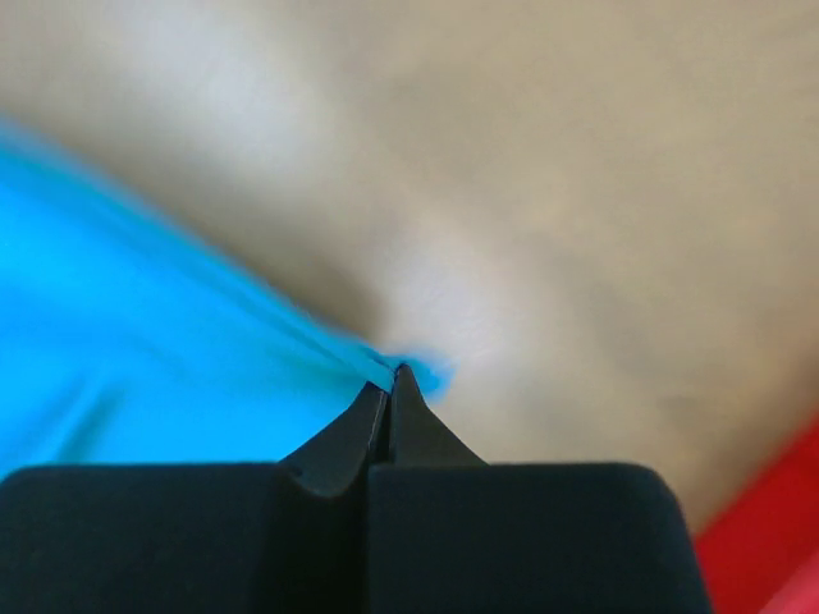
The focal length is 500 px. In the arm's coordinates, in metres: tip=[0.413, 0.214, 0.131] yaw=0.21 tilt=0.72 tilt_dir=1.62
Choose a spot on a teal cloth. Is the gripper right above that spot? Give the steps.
Teal cloth: pixel (149, 352)
Spot straight below the gripper: (368, 310)
Gap right in the picture ~ -0.108 m
Gap up in the picture ~ -0.016 m
Picture right, in the arm's axes = (cos(yaw), sin(yaw)) = (cos(0.21), sin(0.21)) = (0.978, 0.208)
Picture up, in the arm's axes = (-sin(yaw), cos(yaw)) = (-0.208, 0.978)
Move = gap right * picture right + gap up * picture up = -0.108 * (0.978, 0.208) + (-0.016) * (-0.208, 0.978) = (-0.102, -0.038) m
New position = tip + move = (0.413, 0.214) + (-0.102, -0.038) = (0.311, 0.176) m
Distance to move = sqrt((-0.102)**2 + (-0.038)**2) = 0.109 m
Lined up (within 0.02 m)? 0.109 >= 0.02, so no
